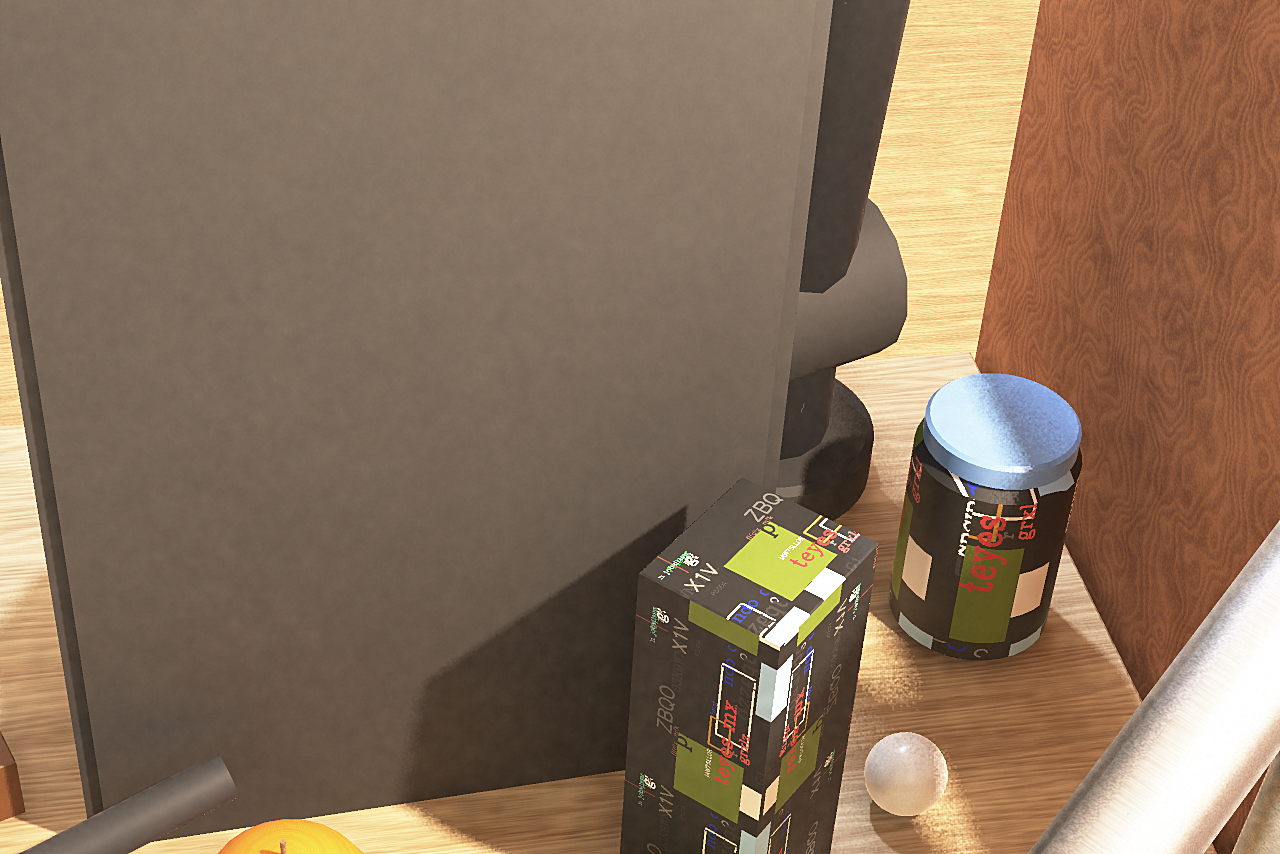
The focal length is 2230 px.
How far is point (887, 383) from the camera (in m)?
1.339
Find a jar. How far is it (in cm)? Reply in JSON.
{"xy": [985, 516], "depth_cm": 109.1}
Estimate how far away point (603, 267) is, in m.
0.894
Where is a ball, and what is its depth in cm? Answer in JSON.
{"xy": [905, 774], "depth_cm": 105.0}
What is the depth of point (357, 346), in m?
0.889
